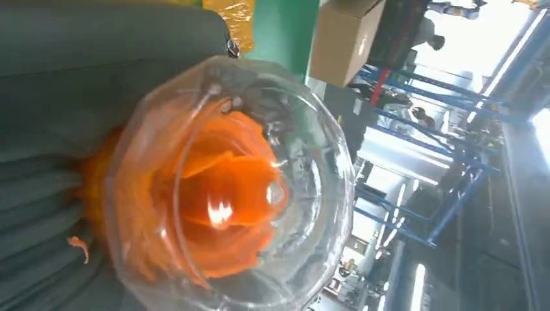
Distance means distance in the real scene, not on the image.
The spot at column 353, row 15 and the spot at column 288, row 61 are 21.1 centimetres apart.
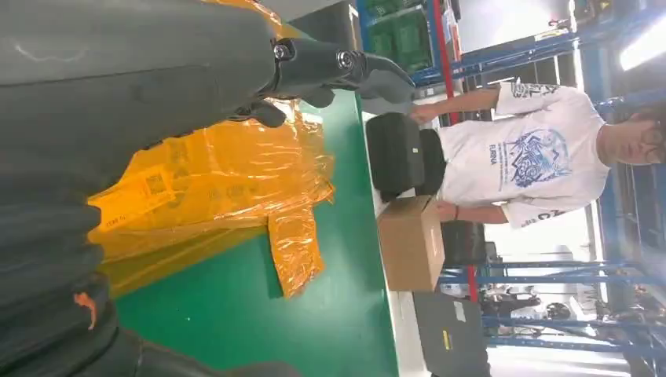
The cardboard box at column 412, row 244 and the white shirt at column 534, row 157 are 64.9 centimetres apart.
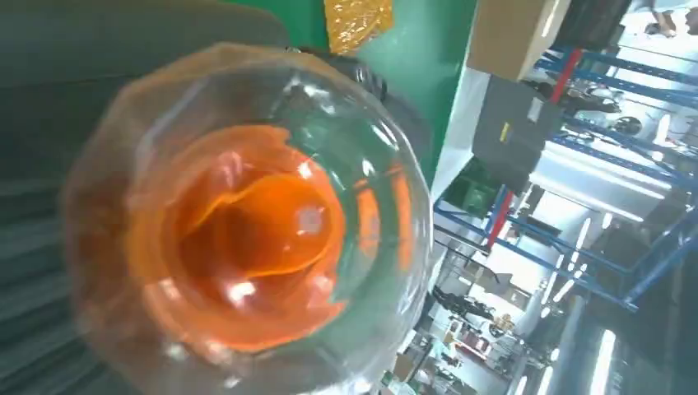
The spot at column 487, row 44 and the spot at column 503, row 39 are 3.0 centimetres apart.
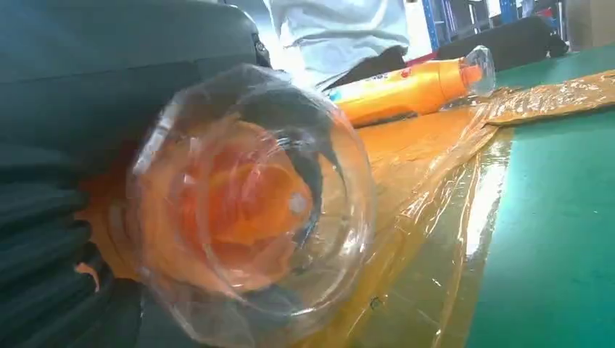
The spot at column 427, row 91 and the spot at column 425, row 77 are 1.8 centimetres apart.
